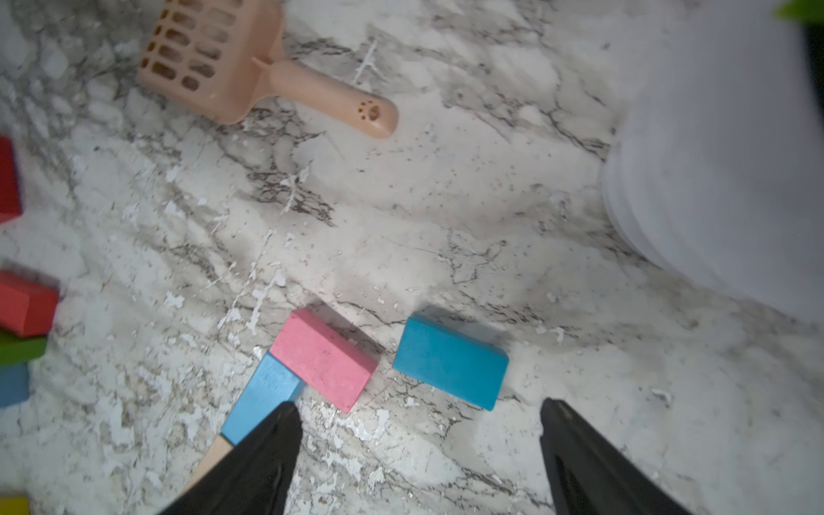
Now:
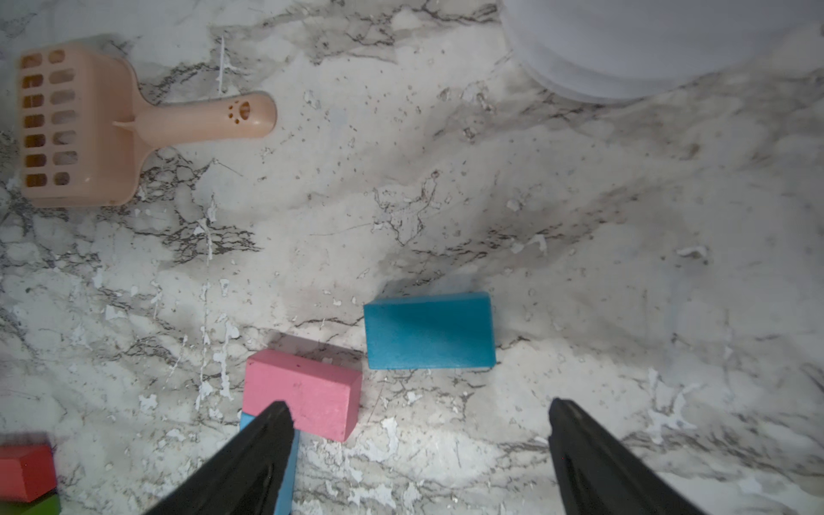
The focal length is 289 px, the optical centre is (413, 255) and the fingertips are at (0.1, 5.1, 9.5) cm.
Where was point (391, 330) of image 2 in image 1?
[423, 346]
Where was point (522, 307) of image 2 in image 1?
[525, 375]
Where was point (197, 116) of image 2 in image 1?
[329, 93]
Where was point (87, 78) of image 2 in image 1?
[251, 11]
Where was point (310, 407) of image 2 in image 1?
[330, 375]
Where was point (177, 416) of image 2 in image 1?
[197, 325]
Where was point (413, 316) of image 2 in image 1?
[445, 344]
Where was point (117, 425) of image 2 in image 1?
[135, 306]
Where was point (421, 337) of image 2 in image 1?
[444, 363]
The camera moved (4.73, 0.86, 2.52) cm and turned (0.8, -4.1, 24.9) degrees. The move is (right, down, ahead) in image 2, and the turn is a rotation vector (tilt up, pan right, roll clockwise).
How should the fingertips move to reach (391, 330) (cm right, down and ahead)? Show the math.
Match in image 1: (423, 346)
Lens distortion: small
Corrected for the turn = (423, 346) rotated by (-0.8, 4.1, -24.9) degrees = (482, 334)
Parallax in x = 482 − 391 = 91 px
Pixels from centre = 482 − 413 = 69 px
Depth = (focal length × move right − pixels from centre × move ahead) ÷ parallax = (289 × 4.73 − 69 × 2.52) ÷ 91 = (1366.97 − 173.88) ÷ 91 = 1193.09 ÷ 91 = 13.1 cm
Right of the camera ≈ -1.0 cm
Down from the camera ≈ 3.2 cm
Offset = (right, down, depth) − fingertips = (-1.0, 3.2, 13.1) − (0.1, 5.1, 9.5) = (-1.1, -1.9, 3.6) cm
If I closed now, would that point be between the fingertips? no
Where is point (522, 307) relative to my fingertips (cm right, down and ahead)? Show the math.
Match in image 1: (525, 375)
Lens distortion: small
Corrected for the turn = (525, 375) rotated by (-0.8, 4.1, -24.9) degrees = (593, 319)
Parallax in x = 593 − 522 = 71 px
Pixels from centre = 593 − 413 = 180 px
Depth = (focal length × move right − pixels from centre × move ahead) ÷ parallax = (289 × 4.73 − 180 × 2.52) ÷ 71 = (1366.97 − 453.6) ÷ 71 = 913.37 ÷ 71 = 12.9 cm
Right of the camera = (x − centre x) × depth ÷ focal length = (522 − 413) × 12.9 ÷ 289 = 4.9 cm
Down from the camera = (y − centre y) × depth ÷ focal length = (307 − 255) × 12.9 ÷ 289 = 2.3 cm
Offset = (right, down, depth) − fingertips = (4.9, 2.3, 12.9) − (0.1, 5.1, 9.5) = (4.8, -2.8, 3.4) cm
If I closed now, would that point be between the fingertips? no
